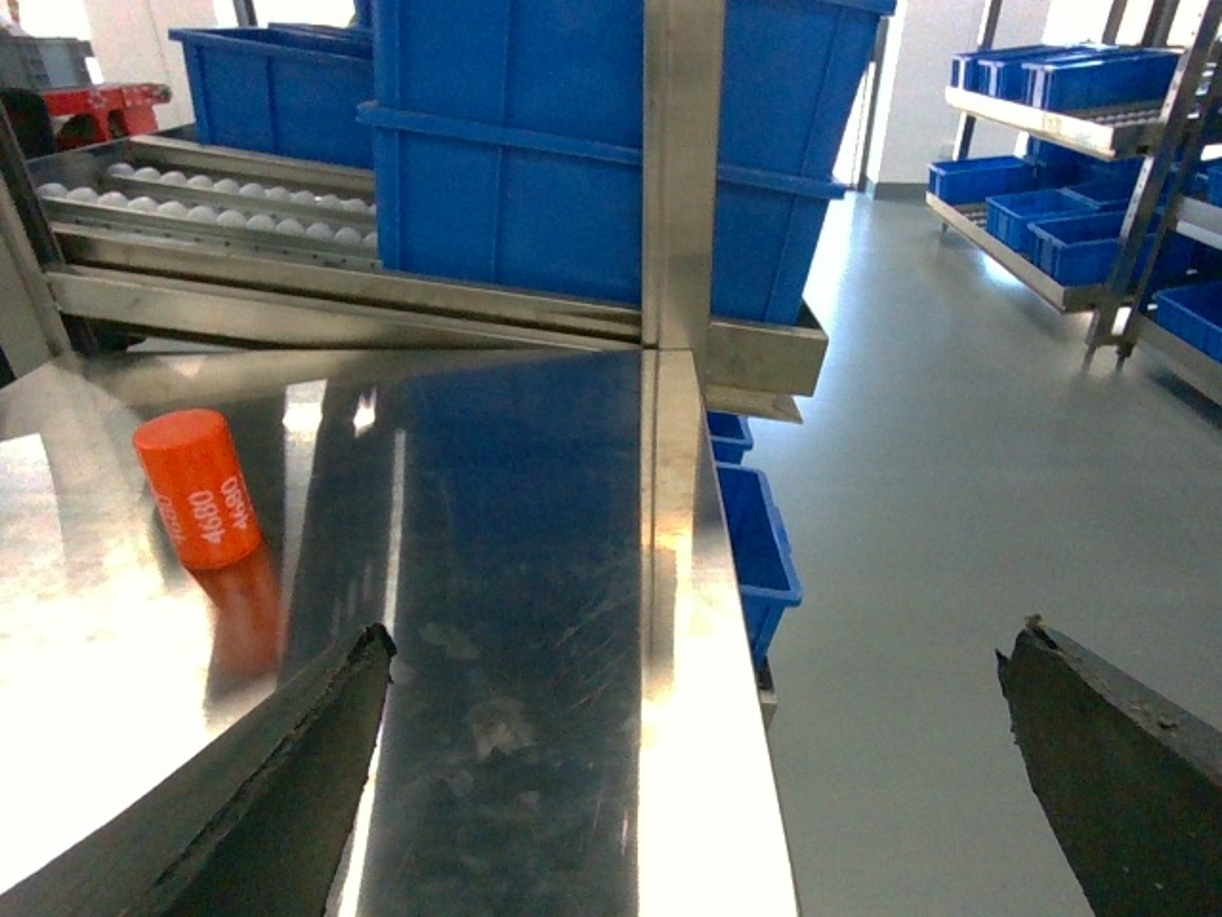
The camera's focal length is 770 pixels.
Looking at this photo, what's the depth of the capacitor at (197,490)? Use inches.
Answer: ~16.6 in
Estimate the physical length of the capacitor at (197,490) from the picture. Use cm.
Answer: ~9.3 cm
